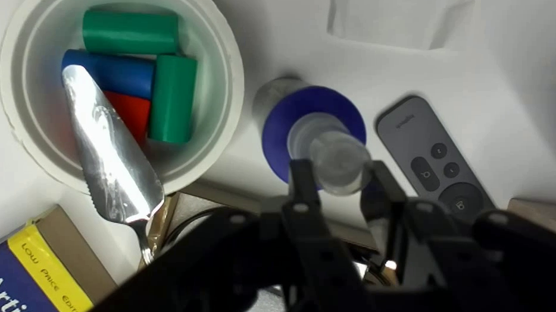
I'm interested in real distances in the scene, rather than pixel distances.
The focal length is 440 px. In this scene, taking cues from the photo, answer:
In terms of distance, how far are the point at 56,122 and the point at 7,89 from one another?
0.120ft

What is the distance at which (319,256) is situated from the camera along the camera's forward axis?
9.9 centimetres

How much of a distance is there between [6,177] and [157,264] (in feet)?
0.980

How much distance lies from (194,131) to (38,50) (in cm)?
11.6

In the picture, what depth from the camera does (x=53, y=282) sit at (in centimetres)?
31.1

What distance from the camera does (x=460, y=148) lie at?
0.363 m

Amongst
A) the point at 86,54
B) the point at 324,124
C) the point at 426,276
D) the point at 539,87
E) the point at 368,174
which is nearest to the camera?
the point at 426,276

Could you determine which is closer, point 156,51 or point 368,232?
point 156,51

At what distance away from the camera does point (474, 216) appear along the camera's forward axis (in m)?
0.371

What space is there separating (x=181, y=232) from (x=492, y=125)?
0.861 ft

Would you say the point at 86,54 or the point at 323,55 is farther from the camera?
the point at 323,55

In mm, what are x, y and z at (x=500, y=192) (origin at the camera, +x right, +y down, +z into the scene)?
(185, 30, 375)

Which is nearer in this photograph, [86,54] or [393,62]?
[86,54]

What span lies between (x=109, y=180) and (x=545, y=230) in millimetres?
239

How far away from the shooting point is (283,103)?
0.694 feet

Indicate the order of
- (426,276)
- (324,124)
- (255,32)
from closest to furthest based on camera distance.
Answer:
1. (426,276)
2. (324,124)
3. (255,32)

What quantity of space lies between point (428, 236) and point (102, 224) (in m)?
0.301

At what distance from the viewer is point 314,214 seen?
0.126 m

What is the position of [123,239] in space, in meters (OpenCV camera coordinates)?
(-0.127, 0.068, 0.354)

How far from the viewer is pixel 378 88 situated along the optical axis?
0.346 m

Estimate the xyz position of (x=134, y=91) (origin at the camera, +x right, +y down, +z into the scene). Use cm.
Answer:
(-9.9, -4.4, 29.5)

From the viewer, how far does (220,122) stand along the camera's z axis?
291mm

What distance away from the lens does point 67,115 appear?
0.298 m
